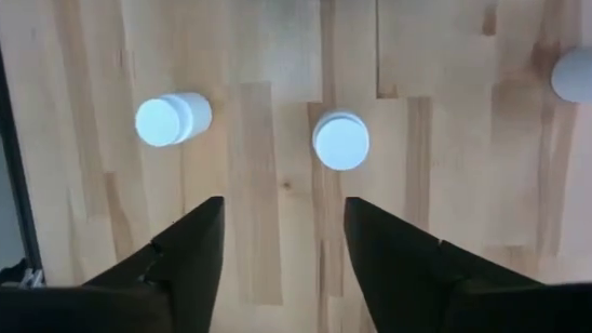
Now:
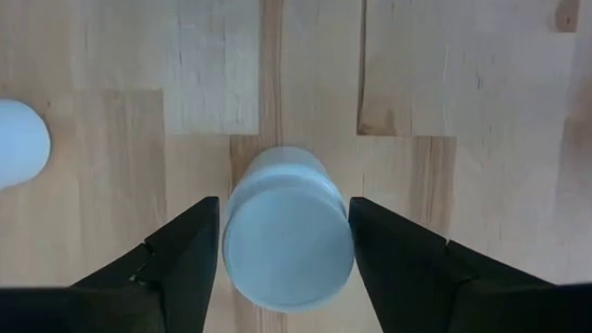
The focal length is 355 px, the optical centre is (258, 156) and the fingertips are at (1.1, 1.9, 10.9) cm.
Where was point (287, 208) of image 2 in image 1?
[343, 128]
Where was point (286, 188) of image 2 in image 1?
[341, 119]
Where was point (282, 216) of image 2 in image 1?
[341, 131]
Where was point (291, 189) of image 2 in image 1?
[343, 119]
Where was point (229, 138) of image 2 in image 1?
[307, 105]
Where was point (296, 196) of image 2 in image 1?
[345, 122]
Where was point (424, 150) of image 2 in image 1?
[414, 105]
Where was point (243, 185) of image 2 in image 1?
[319, 124]
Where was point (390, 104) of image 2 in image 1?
[394, 81]
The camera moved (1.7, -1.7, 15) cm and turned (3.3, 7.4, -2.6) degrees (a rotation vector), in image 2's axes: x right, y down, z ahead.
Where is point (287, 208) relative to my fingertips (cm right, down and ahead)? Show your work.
Match in image 1: (343, 128)
Lens distortion: small
With the camera's turn undone = (343, 128) rotated by (-3.3, -7.4, 2.6) degrees = (296, 152)
Parallax in y = 152 - 208 = -56 px
Pixels from centre = 152 - 156 = -4 px
Depth = (focal length * move down - pixels from centre * move ahead) / parallax = (355 * (-1.7) - (-4) * 15) / (-56) = (-603.5 - (-60)) / (-56) = -543.5 / (-56) = 9.7 cm
Right of the camera = (x - centre x) * depth / focal length = (287 - 258) * 9.7 / 355 = 0.8 cm
Down from the camera = (y - centre y) * depth / focal length = (208 - 156) * 9.7 / 355 = 1.4 cm
From the fingertips = (right, down, depth) - fingertips = (0.8, 1.4, 9.7) - (1.1, 1.9, 10.9) = (-0.3, -0.5, -1.2) cm
Would closing now pinch that exact spot? yes
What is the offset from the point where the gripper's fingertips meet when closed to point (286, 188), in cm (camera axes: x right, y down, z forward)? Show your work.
Match in image 1: (341, 119)
Lens distortion: small
With the camera's turn undone = (341, 119) rotated by (-3.3, -7.4, 2.6) degrees = (295, 143)
Parallax in y = 143 - 188 = -45 px
Pixels from centre = 143 - 156 = -13 px
Depth = (focal length * move down - pixels from centre * move ahead) / parallax = (355 * (-1.7) - (-13) * 15) / (-45) = (-603.5 - (-195)) / (-45) = -408.5 / (-45) = 9.1 cm
Right of the camera = (x - centre x) * depth / focal length = (286 - 258) * 9.1 / 355 = 0.7 cm
Down from the camera = (y - centre y) * depth / focal length = (188 - 156) * 9.1 / 355 = 0.8 cm
From the fingertips = (right, down, depth) - fingertips = (0.7, 0.8, 9.1) - (1.1, 1.9, 10.9) = (-0.4, -1.1, -1.8) cm
Would closing now pinch that exact spot? maybe
